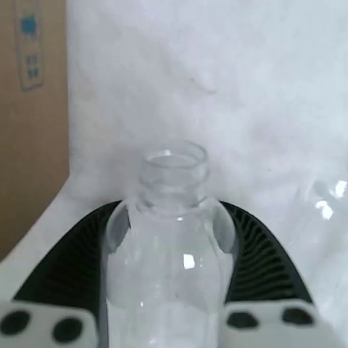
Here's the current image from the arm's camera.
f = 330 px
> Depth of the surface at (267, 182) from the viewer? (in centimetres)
12.6 cm.
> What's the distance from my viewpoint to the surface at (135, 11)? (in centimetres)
10.3 cm.
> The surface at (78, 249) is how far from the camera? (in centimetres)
10.1 cm.
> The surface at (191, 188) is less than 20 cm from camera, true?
Yes.
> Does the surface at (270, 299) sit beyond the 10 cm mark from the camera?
No.
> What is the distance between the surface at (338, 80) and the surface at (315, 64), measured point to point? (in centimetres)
1.0 cm.
